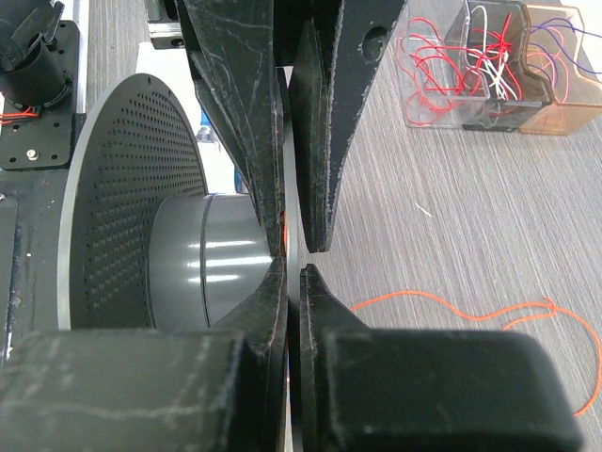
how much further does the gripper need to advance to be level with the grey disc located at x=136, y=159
around 3.5 centimetres
